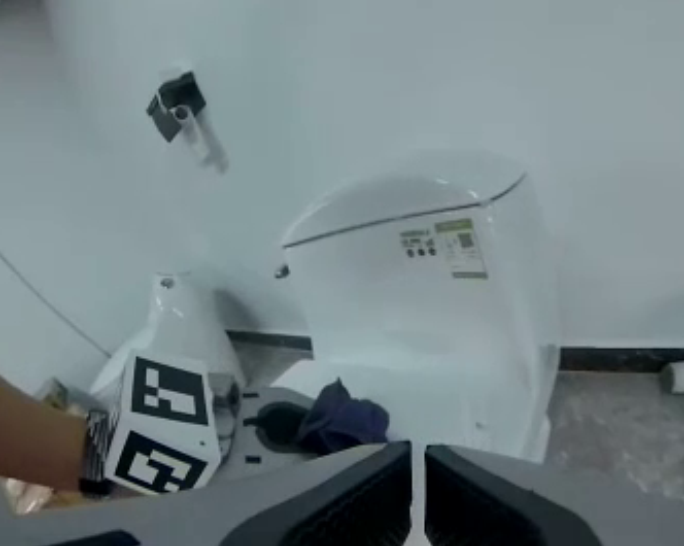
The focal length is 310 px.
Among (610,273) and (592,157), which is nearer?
(592,157)

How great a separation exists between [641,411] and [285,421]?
29.08 inches

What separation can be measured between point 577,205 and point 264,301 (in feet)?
3.882

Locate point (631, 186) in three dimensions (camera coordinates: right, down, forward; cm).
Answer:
(46.9, -15.7, 36.6)

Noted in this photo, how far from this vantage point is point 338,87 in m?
0.603

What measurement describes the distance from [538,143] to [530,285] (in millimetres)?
297

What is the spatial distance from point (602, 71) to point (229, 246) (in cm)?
122.8

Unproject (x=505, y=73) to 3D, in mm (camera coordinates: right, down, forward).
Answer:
(246, -331, 407)

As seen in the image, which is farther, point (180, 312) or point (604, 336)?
point (180, 312)

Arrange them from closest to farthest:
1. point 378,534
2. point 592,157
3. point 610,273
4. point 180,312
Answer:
point 378,534 < point 592,157 < point 610,273 < point 180,312

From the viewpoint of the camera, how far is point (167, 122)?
0.848 meters

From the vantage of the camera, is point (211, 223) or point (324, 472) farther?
point (211, 223)

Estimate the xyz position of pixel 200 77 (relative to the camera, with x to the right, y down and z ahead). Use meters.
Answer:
(-0.422, -0.548, 0.811)

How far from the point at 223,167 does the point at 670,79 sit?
109.6 centimetres

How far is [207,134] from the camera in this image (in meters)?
0.928

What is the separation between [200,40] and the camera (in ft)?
2.412

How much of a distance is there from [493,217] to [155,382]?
31.2 centimetres

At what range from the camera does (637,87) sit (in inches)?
11.36

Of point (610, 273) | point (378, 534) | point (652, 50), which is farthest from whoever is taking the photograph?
point (610, 273)

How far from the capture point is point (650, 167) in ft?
1.087

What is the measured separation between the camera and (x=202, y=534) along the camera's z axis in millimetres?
53

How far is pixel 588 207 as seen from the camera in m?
0.432

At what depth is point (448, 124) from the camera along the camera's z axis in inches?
20.24
